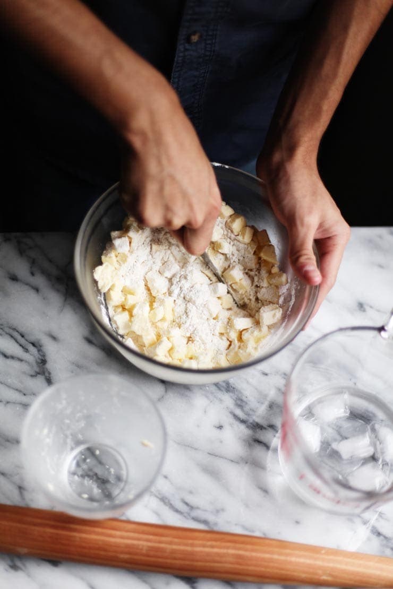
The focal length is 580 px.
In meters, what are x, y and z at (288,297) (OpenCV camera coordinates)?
(0.15, 0.00, 0.96)

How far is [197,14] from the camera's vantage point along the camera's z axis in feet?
3.00

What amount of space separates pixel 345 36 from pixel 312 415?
632 mm

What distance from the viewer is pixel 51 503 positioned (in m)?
0.83

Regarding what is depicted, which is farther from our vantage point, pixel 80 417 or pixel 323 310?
pixel 323 310

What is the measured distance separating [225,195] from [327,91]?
0.81ft

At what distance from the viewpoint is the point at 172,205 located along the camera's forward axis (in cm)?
78

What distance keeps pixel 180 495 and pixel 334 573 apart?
0.78 ft

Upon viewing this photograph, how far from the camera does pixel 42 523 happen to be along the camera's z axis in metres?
0.78

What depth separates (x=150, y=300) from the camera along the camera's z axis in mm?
938

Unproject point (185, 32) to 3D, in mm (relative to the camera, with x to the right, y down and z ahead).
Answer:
(-18, -424, 939)

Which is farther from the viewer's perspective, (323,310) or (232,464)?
(323,310)

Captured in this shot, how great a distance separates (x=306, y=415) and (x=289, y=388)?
5.8 inches

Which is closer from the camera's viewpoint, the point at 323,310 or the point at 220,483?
the point at 220,483

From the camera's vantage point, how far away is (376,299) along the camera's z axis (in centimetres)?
108

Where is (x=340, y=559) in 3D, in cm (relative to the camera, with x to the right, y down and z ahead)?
(20, 37, 80)

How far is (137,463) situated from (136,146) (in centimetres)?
45

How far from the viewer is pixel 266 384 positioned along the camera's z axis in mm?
963

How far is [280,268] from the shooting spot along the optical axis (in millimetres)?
1009

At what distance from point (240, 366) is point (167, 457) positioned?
0.21 meters

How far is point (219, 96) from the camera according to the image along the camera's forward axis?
1132 millimetres
